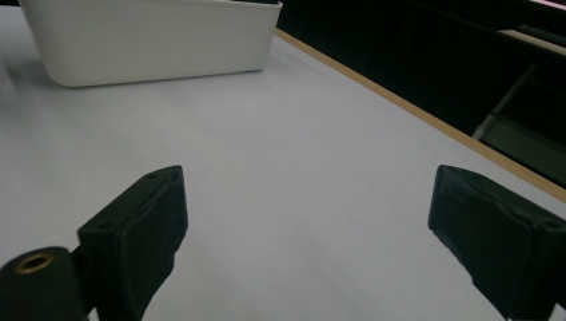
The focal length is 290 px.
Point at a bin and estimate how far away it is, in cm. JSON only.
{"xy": [151, 40], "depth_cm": 30.5}
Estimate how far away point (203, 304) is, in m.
0.165
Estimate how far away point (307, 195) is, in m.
0.254
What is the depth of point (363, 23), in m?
1.463
